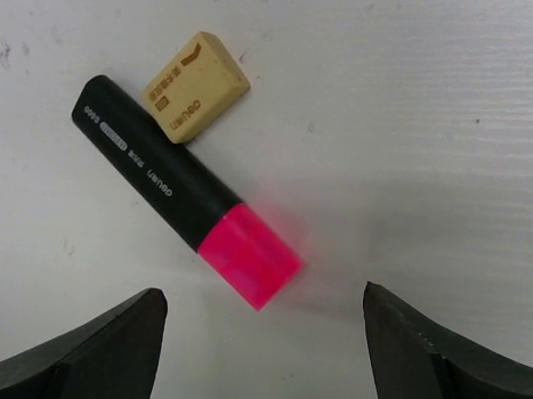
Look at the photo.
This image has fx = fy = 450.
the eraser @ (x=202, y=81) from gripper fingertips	7.4 centimetres
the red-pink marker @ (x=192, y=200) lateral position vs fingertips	left by 2.5 centimetres
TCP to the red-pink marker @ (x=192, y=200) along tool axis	3.2 centimetres
